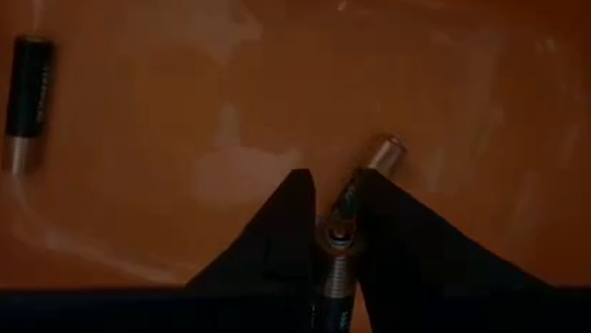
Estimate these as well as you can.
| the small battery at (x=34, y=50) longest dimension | 4.4 cm |
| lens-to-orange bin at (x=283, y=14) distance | 14.2 cm |
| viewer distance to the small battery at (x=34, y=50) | 13.7 cm |
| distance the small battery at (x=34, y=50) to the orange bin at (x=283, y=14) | 7.6 cm |
